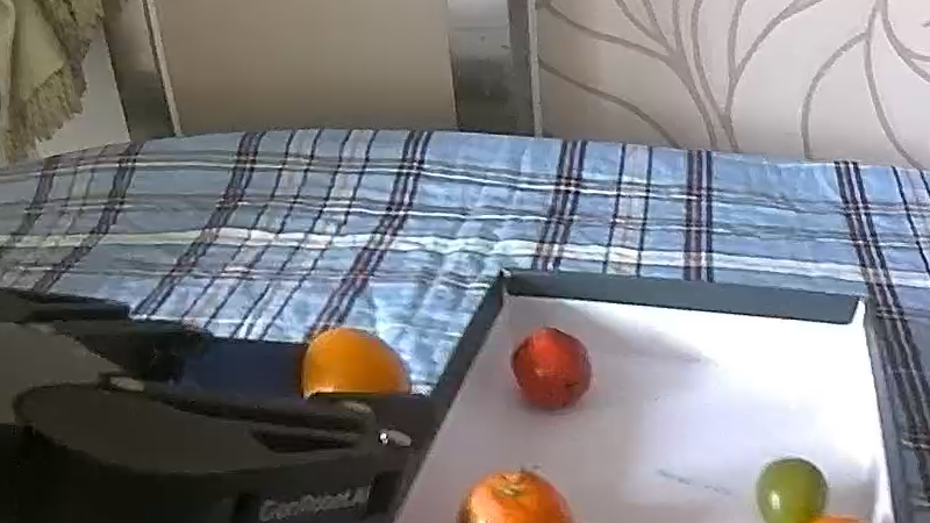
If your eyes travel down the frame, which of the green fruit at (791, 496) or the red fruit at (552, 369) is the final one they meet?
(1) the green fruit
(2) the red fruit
1
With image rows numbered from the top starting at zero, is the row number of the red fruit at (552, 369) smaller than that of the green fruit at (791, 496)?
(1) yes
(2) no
1
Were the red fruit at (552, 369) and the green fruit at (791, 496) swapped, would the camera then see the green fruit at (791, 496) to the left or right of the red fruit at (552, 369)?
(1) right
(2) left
2
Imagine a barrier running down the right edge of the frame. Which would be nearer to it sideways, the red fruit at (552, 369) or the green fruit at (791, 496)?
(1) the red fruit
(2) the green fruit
2
